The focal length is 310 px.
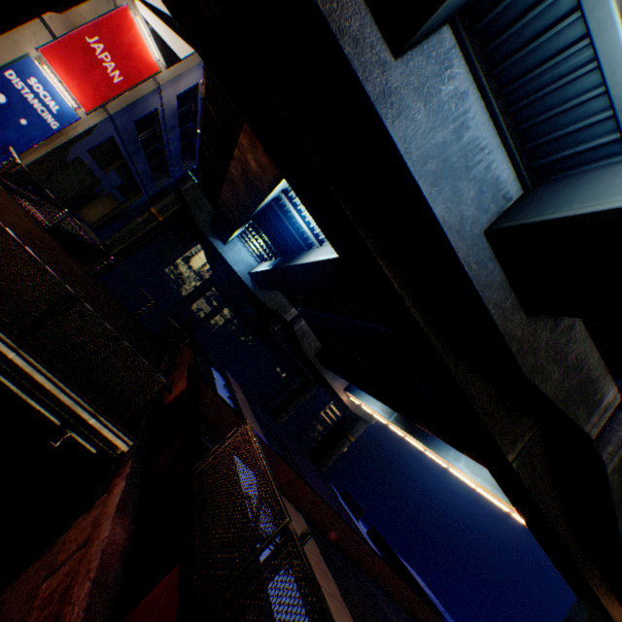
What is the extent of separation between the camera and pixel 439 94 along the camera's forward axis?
5.25 metres

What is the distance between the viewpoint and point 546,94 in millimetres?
5148

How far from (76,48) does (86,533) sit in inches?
729

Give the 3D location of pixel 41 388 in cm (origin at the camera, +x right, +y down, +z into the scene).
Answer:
(-523, 150, 604)

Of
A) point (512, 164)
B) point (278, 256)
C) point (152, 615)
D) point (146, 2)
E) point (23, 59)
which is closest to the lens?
point (152, 615)

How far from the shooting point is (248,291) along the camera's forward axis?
3170cm

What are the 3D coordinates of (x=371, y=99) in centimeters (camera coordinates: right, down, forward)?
(94, -327, 480)

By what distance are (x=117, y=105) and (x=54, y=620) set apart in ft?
64.7

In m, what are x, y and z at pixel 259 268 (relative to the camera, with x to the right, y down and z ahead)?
(-4.45, -3.62, 26.64)

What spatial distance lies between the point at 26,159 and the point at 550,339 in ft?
71.1

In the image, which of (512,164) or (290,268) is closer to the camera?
(512,164)

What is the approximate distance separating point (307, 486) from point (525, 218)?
12828mm

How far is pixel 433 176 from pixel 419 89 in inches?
54.2

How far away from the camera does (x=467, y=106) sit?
18.0 feet

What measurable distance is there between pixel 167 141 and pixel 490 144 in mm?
23732

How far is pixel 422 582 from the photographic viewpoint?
1411 inches

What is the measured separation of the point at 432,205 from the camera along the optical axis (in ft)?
17.7

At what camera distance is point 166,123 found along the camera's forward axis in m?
20.4

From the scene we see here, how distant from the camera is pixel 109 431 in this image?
6.28m

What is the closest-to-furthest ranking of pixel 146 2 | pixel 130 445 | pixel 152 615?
pixel 152 615 → pixel 130 445 → pixel 146 2

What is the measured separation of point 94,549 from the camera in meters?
3.96

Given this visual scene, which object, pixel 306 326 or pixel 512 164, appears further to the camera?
pixel 306 326

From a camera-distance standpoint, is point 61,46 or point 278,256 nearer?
point 61,46
